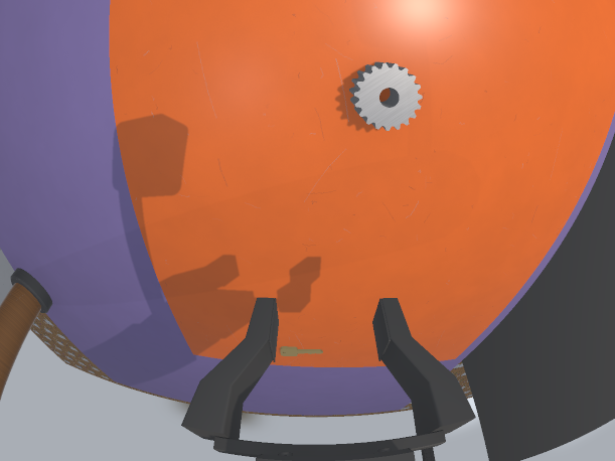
> For this image, determine the depth of the gear at pixel <397, 100>. In centimeters, please.
12.4
> For this image, determine the depth of the key at pixel <297, 351>. In centimeters, please.
30.6
> For this image, determine the depth of pixel <515, 300>. In centimeters, please.
26.7
